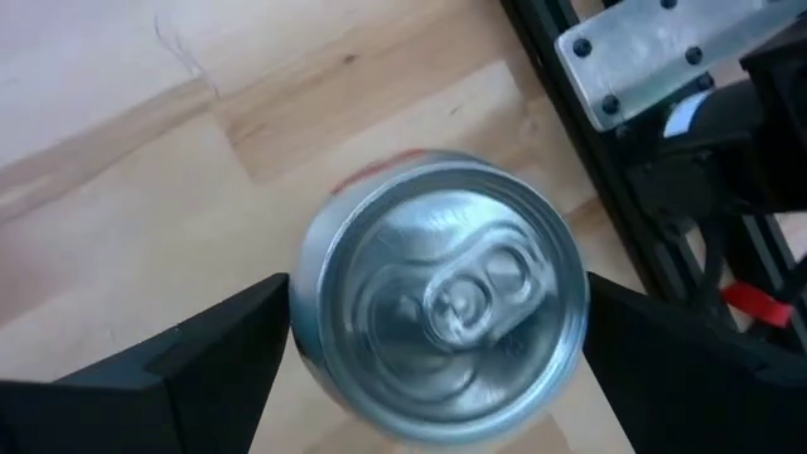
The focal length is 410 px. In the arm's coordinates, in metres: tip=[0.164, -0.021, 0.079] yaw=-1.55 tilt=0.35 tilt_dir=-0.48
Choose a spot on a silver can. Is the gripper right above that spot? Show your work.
Silver can: at (438, 290)
Spot straight below the gripper: (441, 297)
Gap right in the picture ≈ -0.006 m
Gap up in the picture ≈ 0.006 m
Picture right, in the arm's axes = (cos(yaw), sin(yaw)) = (cos(-1.55), sin(-1.55)) = (0.021, -1.000)
Picture up, in the arm's axes = (-sin(yaw), cos(yaw)) = (1.000, 0.021)
Move = gap right * picture right + gap up * picture up = -0.006 * (0.021, -1.000) + 0.006 * (1.000, 0.021) = (0.006, 0.006) m
New position = tip + move = (0.164, -0.021) + (0.006, 0.006) = (0.170, -0.015) m
Distance to move = sqrt(0.006^2 + 0.006^2) = 0.008 m
Lined up (within 0.02 m)? 0.008 < 0.02, so yes
